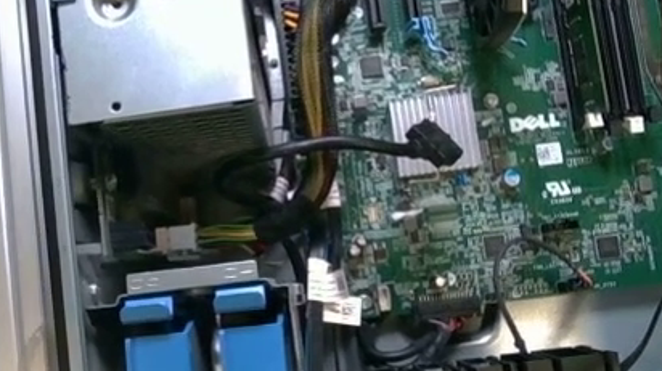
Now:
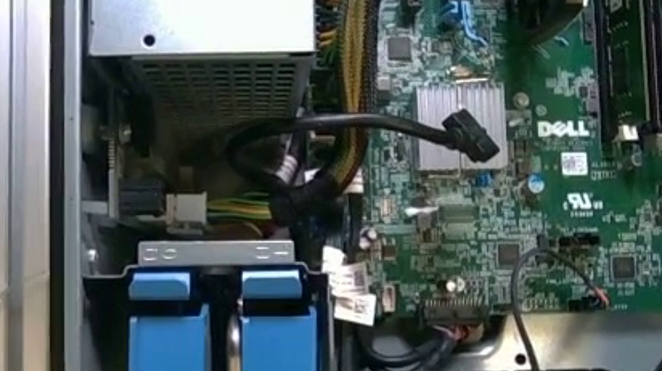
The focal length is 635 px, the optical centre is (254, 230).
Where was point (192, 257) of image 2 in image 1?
[172, 283]
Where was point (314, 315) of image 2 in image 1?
[280, 322]
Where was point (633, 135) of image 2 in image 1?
[599, 122]
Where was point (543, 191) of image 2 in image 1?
[521, 183]
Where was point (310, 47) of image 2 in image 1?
[252, 93]
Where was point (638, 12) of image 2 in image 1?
[587, 7]
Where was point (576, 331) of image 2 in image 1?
[572, 311]
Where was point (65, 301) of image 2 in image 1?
[67, 331]
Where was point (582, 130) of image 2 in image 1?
[553, 122]
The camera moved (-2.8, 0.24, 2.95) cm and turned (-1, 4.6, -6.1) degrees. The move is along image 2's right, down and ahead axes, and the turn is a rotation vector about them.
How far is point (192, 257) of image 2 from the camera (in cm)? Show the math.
Same point in image 1: (172, 283)
Lens distortion: small
Without the rotation = (172, 283) rotated by (1, -4.6, 6.1) degrees = (115, 261)
Shift in x = 115 - 192 = -77 px
Pixels from centre = 115 - 254 = -139 px
Depth = (focal length · move right - pixels from centre · move ahead) / shift = (635 · (-2.8) - (-139) · 2.95) / (-77) = (-1778 - (-410.05)) / (-77) = -1367.95 / (-77) = 17.8 cm
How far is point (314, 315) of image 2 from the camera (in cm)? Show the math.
Same point in image 1: (280, 322)
Lens distortion: small
Without the rotation = (280, 322) rotated by (1, -4.6, 6.1) degrees = (220, 310)
Shift in x = 220 - 314 = -94 px
Pixels from centre = 220 - 254 = -34 px
Depth = (focal length · move right - pixels from centre · move ahead) / shift = (635 · (-2.8) - (-34) · 2.95) / (-94) = (-1778 - (-100.3)) / (-94) = -1677.7 / (-94) = 17.8 cm
